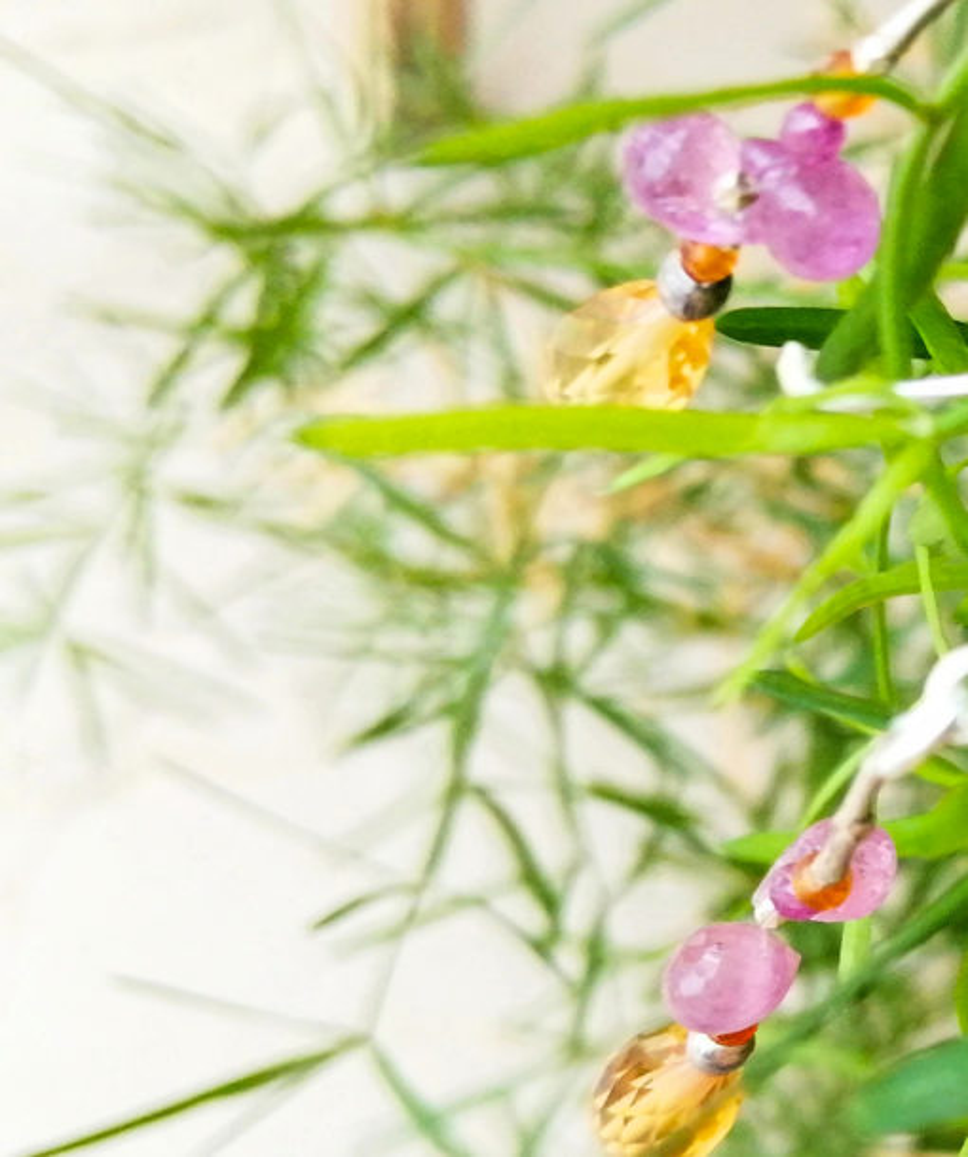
### From end to end, how long is the dangling beaded drop @ (714, 232)? Roughly is fine. Write numbers in words.
Two centimetres.

